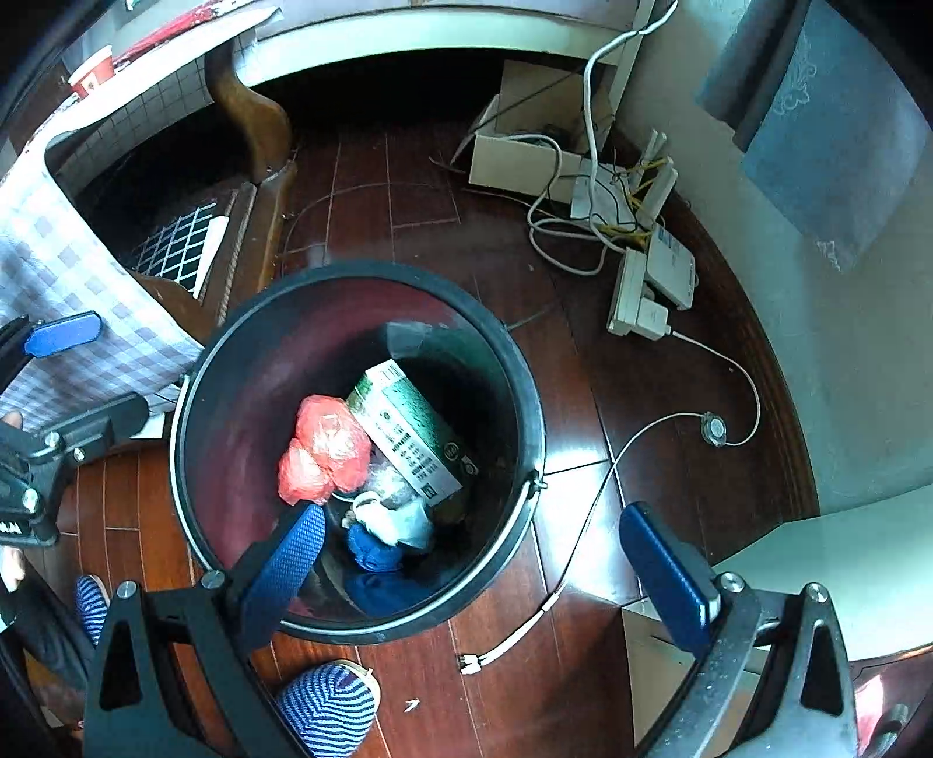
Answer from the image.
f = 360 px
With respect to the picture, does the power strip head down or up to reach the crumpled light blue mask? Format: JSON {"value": "down"}
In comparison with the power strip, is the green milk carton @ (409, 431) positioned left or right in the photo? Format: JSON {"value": "left"}
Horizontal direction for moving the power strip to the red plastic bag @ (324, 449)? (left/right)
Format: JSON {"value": "left"}
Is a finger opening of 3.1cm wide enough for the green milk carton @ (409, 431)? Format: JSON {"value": false}
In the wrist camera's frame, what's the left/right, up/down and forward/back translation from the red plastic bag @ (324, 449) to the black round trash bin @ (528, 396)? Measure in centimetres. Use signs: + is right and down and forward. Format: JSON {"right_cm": 16.2, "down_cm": -4.5, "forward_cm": -9.9}
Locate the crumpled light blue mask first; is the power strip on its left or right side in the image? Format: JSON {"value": "right"}
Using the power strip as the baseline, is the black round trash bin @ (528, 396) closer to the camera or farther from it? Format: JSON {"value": "closer"}
